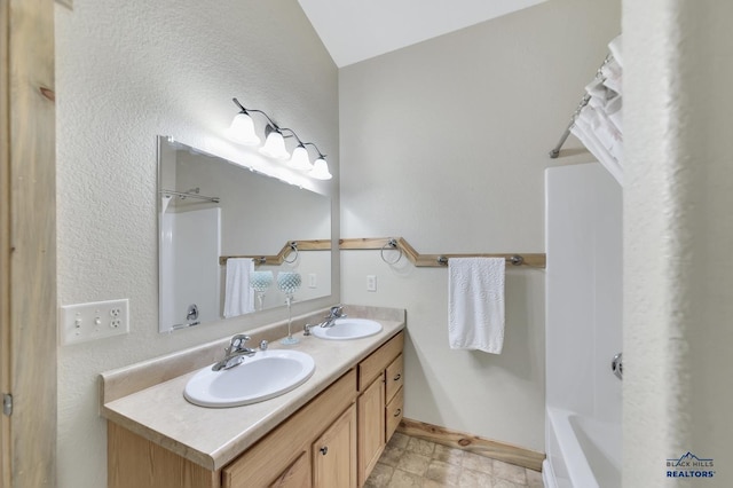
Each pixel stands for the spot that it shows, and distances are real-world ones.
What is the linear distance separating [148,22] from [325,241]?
139cm

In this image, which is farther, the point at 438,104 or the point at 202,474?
the point at 438,104

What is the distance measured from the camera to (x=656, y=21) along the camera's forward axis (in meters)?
0.31

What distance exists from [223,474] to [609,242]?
1.97 m

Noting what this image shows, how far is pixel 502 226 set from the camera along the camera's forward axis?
5.61 feet

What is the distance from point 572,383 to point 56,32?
2.61m

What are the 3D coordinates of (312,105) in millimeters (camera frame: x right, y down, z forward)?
(-378, -959, 1902)

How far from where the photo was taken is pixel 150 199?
40.4 inches

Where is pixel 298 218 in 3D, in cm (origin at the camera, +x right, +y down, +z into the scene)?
(-45, -17, 180)

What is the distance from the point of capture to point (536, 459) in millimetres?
1612

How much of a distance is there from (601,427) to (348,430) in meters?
1.37

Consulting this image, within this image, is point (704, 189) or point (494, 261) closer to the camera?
point (704, 189)

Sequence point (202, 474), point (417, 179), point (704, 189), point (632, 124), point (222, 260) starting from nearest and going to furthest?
point (704, 189) → point (632, 124) → point (202, 474) → point (222, 260) → point (417, 179)

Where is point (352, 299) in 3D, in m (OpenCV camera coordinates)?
(-0.11, 0.43, 2.12)

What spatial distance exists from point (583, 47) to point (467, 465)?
253 centimetres

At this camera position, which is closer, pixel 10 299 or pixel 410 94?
pixel 10 299

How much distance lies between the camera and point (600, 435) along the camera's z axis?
1445 mm

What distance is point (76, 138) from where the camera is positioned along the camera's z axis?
85 centimetres

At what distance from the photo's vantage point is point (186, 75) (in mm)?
1139

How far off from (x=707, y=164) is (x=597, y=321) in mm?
1614

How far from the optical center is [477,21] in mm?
1768

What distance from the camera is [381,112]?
2.05 metres

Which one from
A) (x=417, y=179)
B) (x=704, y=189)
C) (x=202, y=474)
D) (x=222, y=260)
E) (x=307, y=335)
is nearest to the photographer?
(x=704, y=189)
